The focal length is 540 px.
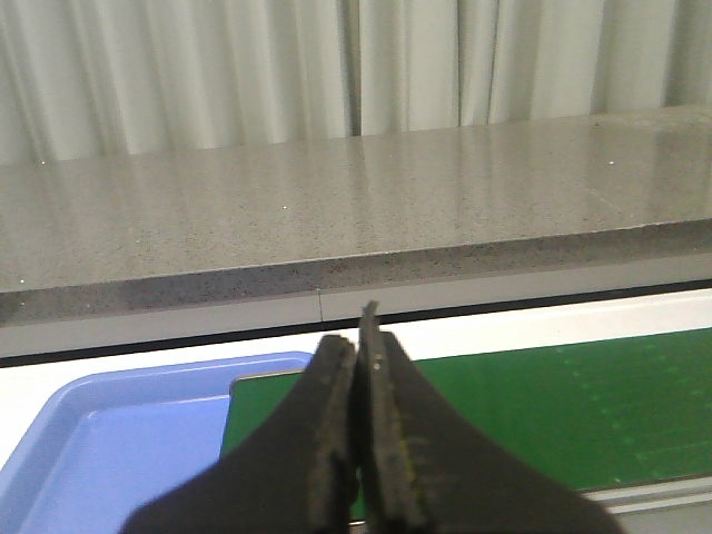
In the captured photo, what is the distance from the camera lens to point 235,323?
0.646 metres

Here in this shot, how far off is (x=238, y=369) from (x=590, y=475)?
1.102 ft

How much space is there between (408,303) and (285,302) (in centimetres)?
14.7

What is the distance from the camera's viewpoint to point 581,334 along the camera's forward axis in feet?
1.991

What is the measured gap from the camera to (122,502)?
0.437 meters

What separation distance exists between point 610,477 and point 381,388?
0.319 m

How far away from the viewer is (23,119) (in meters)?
1.167

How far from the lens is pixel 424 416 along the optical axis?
0.082 meters

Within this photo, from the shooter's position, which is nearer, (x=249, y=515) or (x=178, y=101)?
(x=249, y=515)

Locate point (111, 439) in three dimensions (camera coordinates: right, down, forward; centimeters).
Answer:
(-22.5, 18.1, 50.5)

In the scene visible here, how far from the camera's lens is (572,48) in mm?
1241

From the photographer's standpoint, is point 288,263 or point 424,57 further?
point 424,57

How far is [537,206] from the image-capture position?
28.24 inches

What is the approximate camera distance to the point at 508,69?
4.043 ft

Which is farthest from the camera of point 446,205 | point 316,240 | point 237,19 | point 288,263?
point 237,19

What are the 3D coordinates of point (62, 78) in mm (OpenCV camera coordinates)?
(-598, -333, 1120)

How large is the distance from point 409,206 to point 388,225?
76 mm

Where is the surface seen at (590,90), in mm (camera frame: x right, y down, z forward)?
(533, -346, 1256)

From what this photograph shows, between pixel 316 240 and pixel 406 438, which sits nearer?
pixel 406 438

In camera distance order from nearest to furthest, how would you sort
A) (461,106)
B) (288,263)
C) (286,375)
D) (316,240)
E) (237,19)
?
(286,375) < (288,263) < (316,240) < (237,19) < (461,106)

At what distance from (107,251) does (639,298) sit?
0.654 m

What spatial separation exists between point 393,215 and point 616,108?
863mm

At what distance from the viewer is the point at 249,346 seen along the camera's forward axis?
63.6 centimetres
